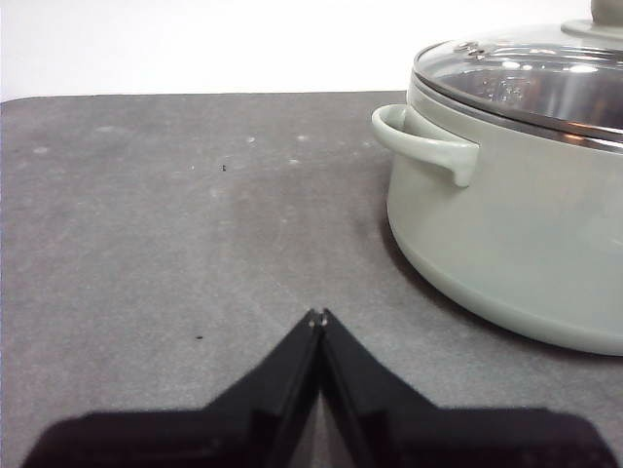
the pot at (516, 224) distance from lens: 227 millimetres
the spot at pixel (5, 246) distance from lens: 351 millimetres
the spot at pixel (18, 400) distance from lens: 237 millimetres
